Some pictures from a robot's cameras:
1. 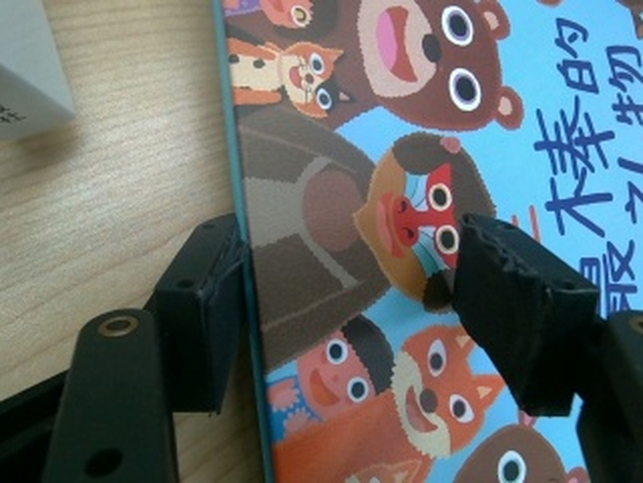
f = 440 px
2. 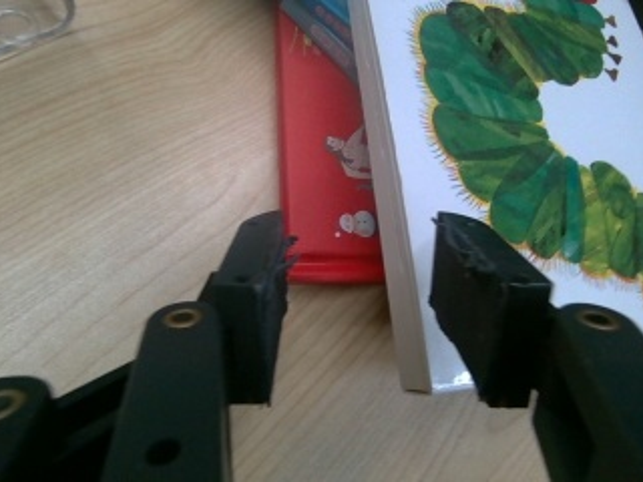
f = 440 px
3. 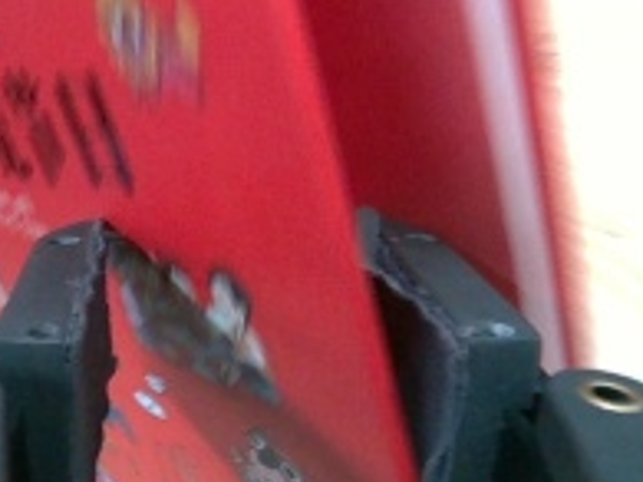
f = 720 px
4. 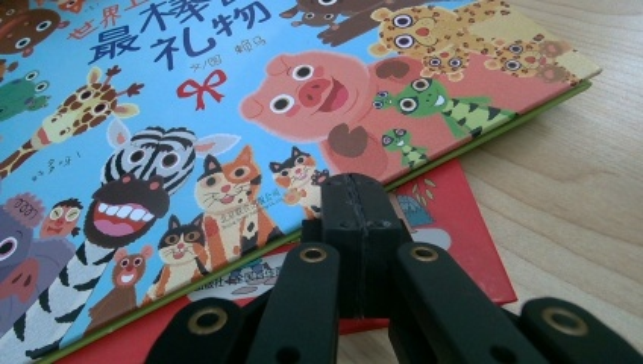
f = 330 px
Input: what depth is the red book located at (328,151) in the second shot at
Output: That's 158 mm.
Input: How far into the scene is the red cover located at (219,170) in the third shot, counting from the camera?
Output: It's about 94 mm away.
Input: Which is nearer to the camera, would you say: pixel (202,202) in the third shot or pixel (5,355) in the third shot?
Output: Pretty sure it's pixel (5,355) in the third shot.
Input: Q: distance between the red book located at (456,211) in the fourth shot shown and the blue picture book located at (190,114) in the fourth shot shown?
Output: Around 112 mm, point to point.
